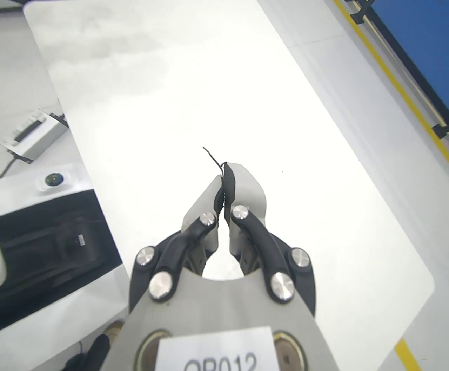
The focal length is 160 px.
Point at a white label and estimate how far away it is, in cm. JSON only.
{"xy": [248, 349], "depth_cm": 4.4}
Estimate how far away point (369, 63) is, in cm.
153.4
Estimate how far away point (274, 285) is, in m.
0.056
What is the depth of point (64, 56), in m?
0.319
